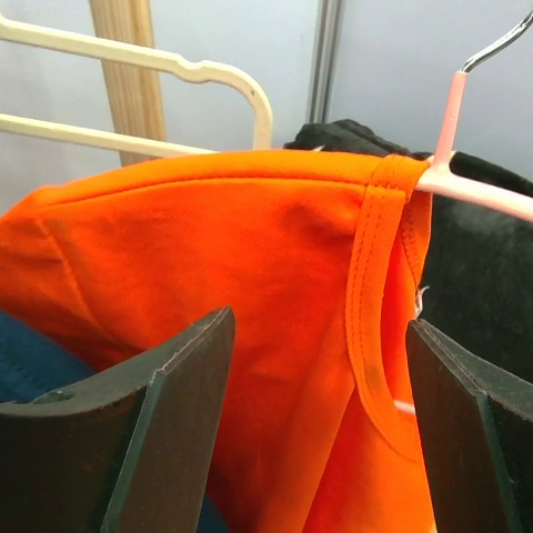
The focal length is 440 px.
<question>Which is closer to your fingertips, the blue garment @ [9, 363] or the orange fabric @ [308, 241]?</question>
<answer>closer: the orange fabric</answer>
